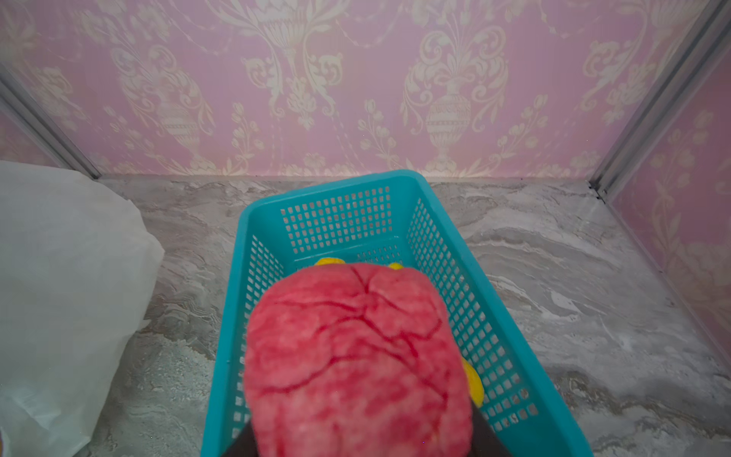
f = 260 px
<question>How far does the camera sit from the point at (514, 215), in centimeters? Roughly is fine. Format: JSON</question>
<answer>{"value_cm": 47}</answer>
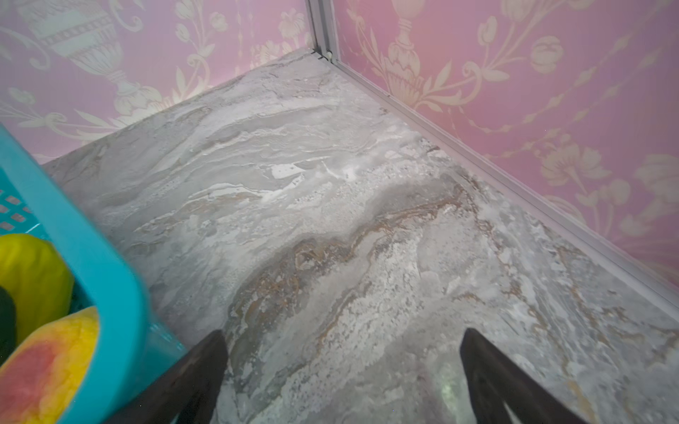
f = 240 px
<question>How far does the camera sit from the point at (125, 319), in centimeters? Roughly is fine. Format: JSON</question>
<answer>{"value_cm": 9}</answer>
